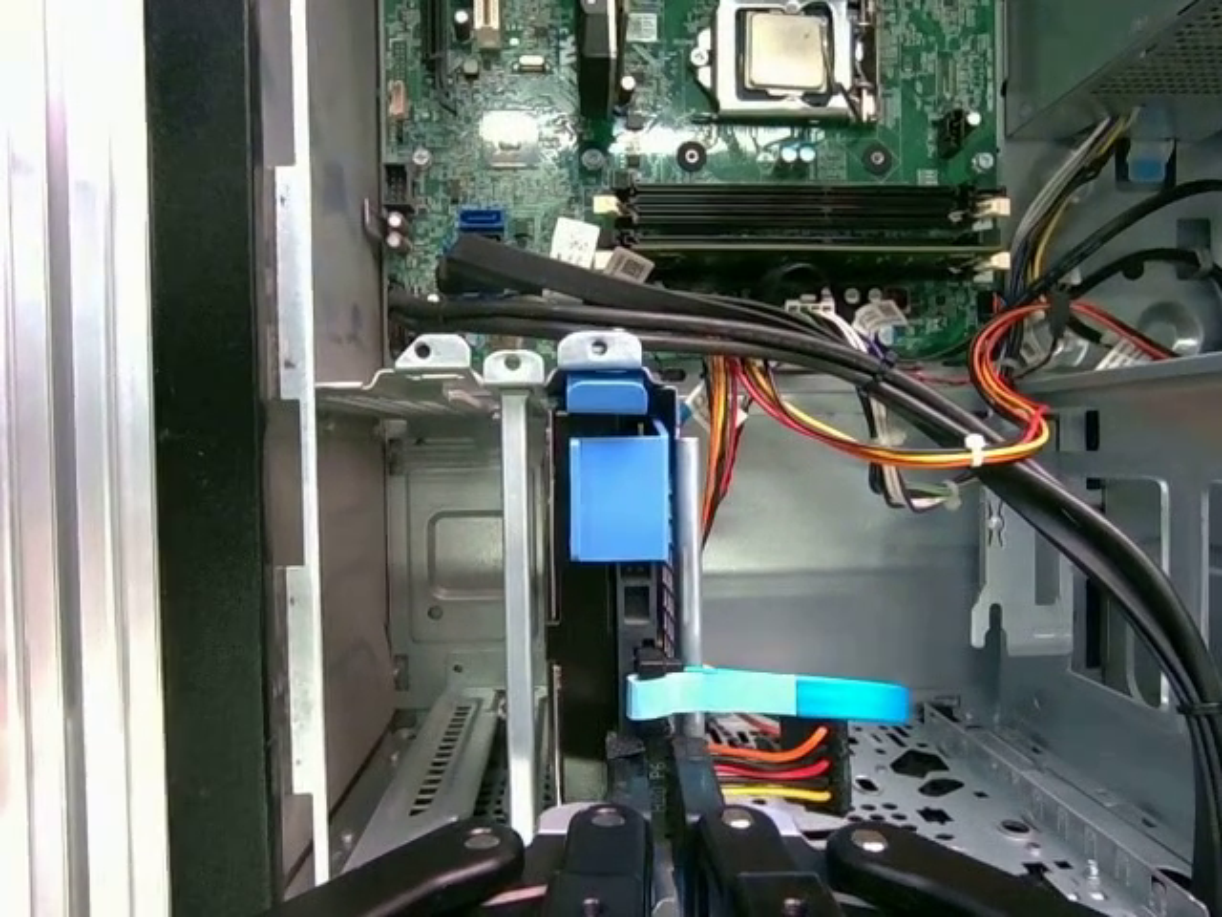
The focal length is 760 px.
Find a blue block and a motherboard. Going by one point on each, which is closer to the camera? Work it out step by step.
Blue block: pixel (617, 472), depth ≈ 15.7 cm
Motherboard: pixel (778, 151), depth ≈ 29.7 cm
Compare the depths: 15.7 < 29.7
Answer: blue block
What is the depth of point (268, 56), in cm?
14.0
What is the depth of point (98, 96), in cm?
13.4
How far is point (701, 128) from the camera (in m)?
0.296
